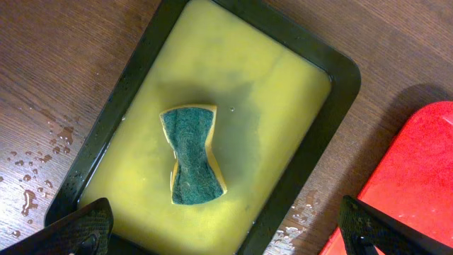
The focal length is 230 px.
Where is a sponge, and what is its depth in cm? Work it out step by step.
Location: (192, 154)
Edges: (187, 106), (201, 203)
Size in pixels = sqrt((201 - 187)^2 + (203 - 106)^2) = 98 px
Physical size ≈ 9.2 cm
Distance = focal length * physical size / size in pixels = 230 * 9.2 / 98 = 21.6 cm
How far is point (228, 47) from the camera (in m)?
0.234
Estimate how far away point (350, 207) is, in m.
0.087
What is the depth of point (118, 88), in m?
0.197
